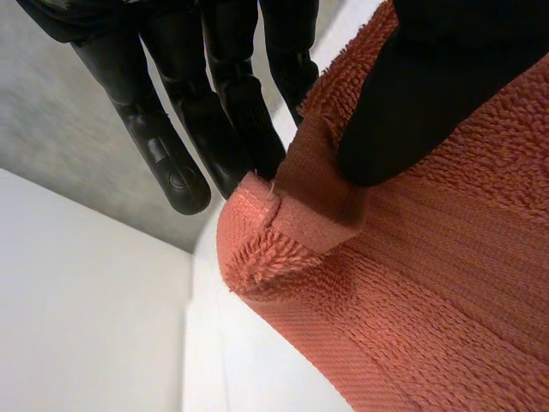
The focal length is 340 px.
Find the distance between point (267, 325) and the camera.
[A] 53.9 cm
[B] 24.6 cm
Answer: [B]
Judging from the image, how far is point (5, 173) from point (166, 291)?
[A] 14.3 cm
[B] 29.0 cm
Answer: [B]
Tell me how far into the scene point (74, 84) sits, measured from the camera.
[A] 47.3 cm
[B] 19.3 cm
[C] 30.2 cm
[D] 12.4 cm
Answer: [A]
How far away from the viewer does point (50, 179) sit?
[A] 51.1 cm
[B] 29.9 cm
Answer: [A]
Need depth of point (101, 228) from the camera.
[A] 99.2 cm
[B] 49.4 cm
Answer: [B]
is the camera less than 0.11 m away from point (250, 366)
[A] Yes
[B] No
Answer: [B]
